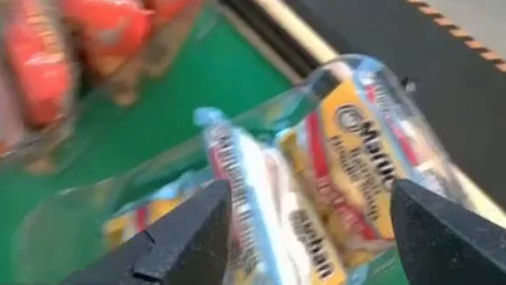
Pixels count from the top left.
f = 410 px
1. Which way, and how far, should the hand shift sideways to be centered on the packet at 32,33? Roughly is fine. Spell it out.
left by seventeen centimetres
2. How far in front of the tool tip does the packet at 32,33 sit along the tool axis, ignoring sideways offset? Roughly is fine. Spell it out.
seventeen centimetres
